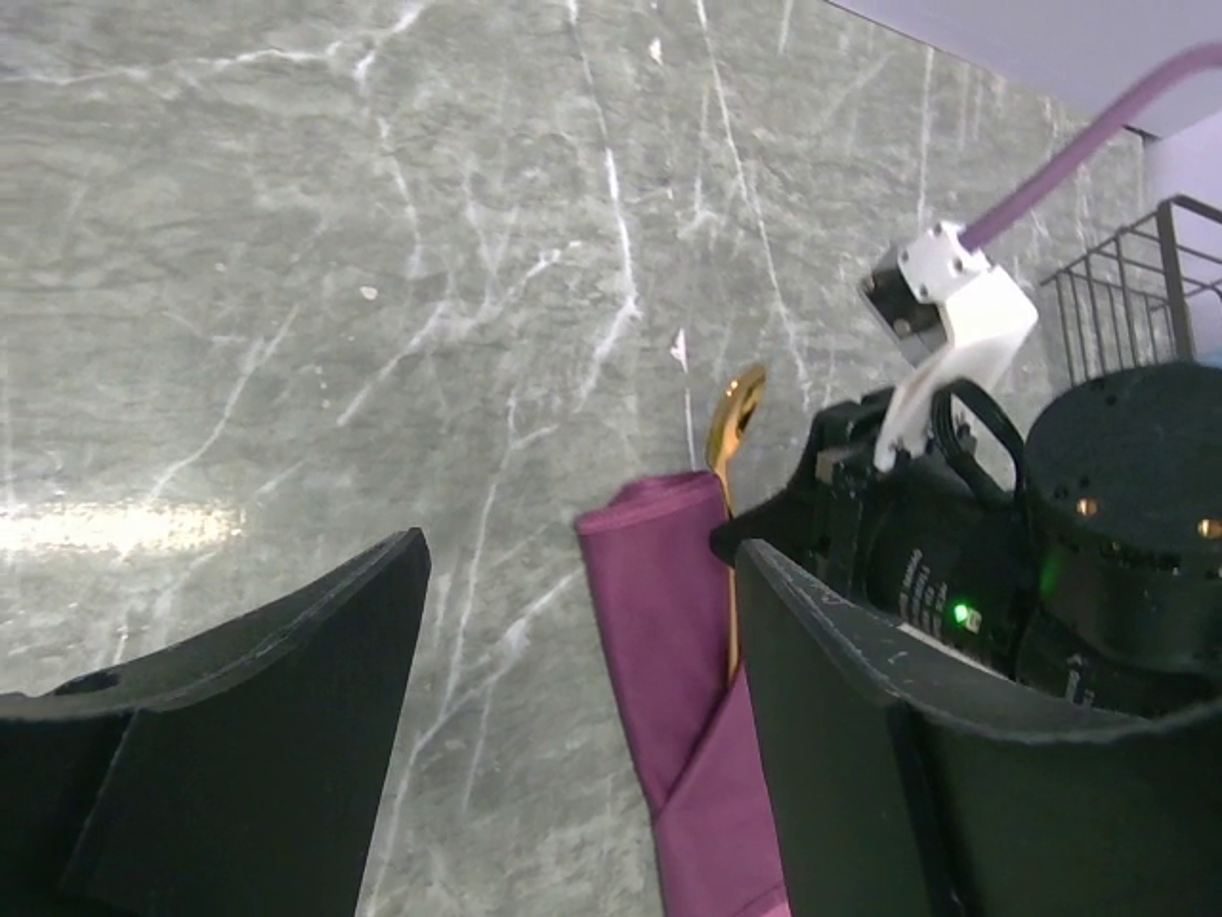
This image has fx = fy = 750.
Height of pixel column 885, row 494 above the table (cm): 17.0
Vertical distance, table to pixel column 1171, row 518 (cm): 26.9
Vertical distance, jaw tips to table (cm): 21.6
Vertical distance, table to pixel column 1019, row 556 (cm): 20.5
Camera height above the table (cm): 35.1
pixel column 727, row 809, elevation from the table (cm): 1.9
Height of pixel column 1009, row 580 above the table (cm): 20.2
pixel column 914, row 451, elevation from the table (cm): 17.5
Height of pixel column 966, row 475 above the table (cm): 18.4
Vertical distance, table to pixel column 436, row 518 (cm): 0.0
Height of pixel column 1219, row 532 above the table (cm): 27.5
